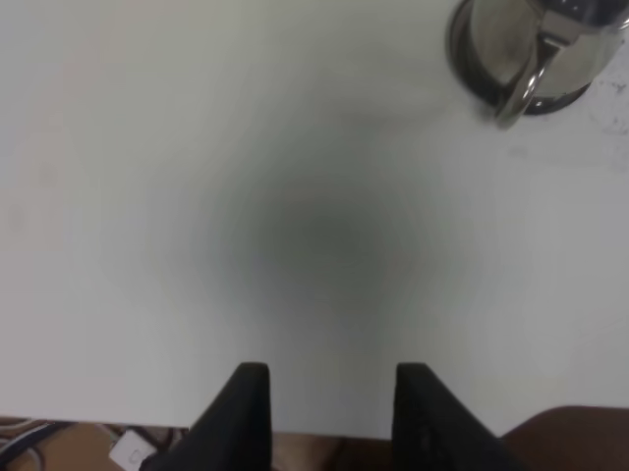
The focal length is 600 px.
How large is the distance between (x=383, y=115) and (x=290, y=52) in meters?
0.069

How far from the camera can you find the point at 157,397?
32.7cm

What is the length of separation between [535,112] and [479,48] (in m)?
0.053

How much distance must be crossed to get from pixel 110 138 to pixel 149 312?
10.5 cm

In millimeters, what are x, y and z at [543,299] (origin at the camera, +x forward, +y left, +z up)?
(347, -133, -38)

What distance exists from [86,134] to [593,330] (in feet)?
1.028

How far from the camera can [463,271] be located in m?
0.347

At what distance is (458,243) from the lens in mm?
350

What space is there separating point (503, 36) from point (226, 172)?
6.70 inches

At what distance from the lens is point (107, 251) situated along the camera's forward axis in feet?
1.116

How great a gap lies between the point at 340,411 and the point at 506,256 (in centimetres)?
13.1

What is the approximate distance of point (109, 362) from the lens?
0.329 metres

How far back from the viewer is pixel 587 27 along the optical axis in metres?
0.283

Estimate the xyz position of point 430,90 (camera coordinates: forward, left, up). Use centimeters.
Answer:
(36.7, -7.2, 8.7)

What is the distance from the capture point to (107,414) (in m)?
0.324

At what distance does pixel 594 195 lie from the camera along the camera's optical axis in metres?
0.359

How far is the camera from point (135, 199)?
346 mm

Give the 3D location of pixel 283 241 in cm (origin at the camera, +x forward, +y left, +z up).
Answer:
(34.6, 1.7, -0.5)
